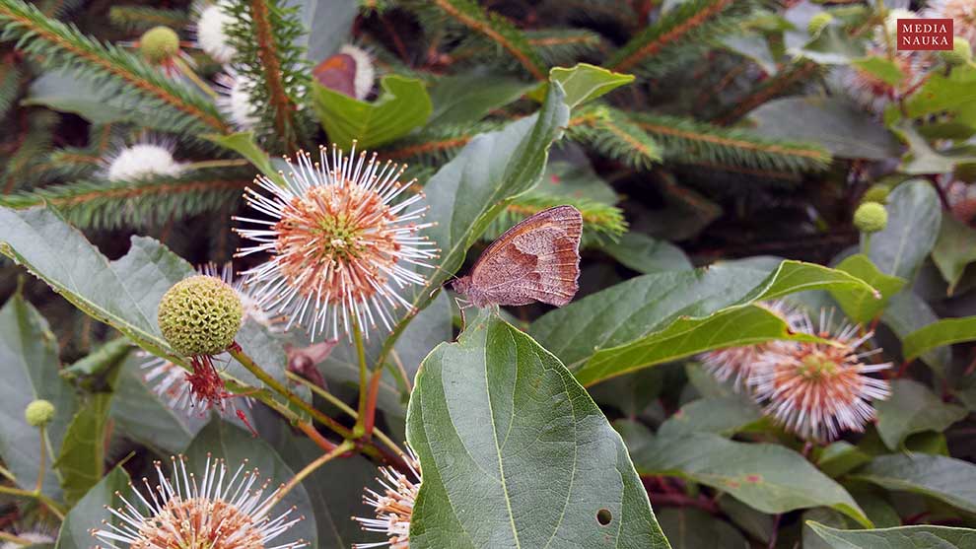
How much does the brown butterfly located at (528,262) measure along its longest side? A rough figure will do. Roughly 24 millimeters
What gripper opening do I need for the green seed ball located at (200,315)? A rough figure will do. Roughly 14 millimeters
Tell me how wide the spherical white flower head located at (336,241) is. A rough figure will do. Roughly 37 millimeters
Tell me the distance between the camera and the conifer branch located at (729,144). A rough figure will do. Roughly 249 millimeters
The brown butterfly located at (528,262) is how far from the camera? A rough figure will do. Roughly 171 millimeters
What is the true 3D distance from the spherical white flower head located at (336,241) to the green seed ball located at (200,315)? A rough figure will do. Roughly 30 millimeters
